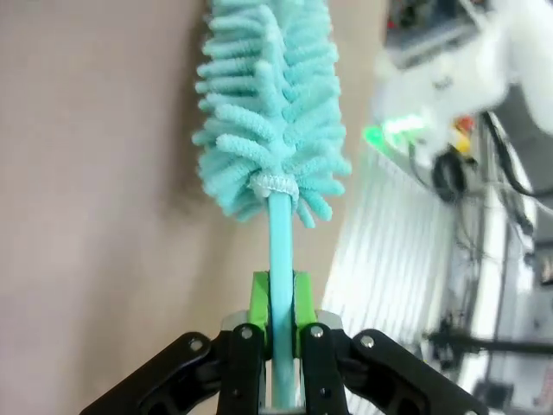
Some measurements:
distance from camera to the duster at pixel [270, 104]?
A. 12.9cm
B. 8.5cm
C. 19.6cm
A
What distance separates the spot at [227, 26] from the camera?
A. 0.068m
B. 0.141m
B
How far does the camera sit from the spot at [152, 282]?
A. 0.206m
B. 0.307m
A
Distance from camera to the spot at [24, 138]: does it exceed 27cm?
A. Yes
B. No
B
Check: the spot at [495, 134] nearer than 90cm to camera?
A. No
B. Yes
B
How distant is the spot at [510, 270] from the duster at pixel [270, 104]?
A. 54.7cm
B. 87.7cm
B
